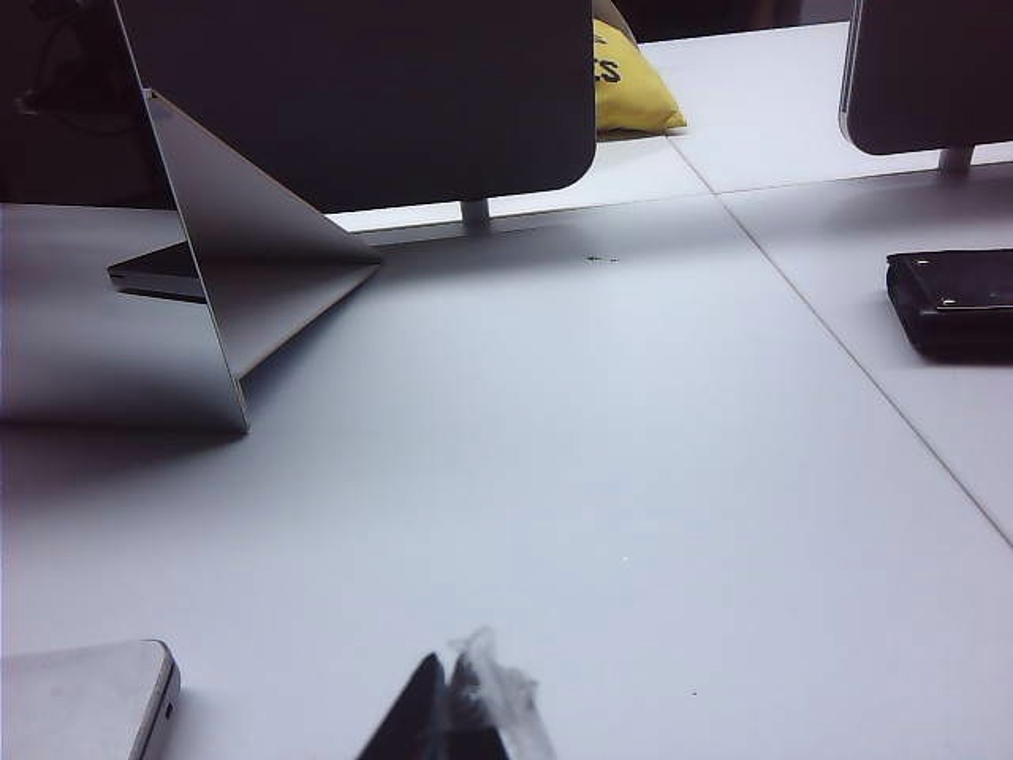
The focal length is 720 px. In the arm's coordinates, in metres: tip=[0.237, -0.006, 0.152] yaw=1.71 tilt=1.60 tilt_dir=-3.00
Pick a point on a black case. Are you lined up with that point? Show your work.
Black case: at (952, 296)
Where the gripper would land if lowered straight down: below the picture
Error right in the picture: about 0.225 m
Error up in the picture: about 0.298 m
Picture right, in the arm's axes = (cos(yaw), sin(yaw)) = (cos(1.71), sin(1.71)) = (-0.139, 0.990)
Picture up, in the arm's axes = (-sin(yaw), cos(yaw)) = (-0.990, -0.139)
Move = error right * picture right + error up * picture up = 0.225 * (-0.139, 0.990) + 0.298 * (-0.990, -0.139) = (-0.326, 0.181) m
Target = tip + move = (0.237, -0.006) + (-0.326, 0.181) = (-0.089, 0.175) m
Length of the move = sqrt((-0.326)^2 + 0.181^2) = 0.373 m
Lined up (within 0.02 m)? 0.373 >= 0.02, so no
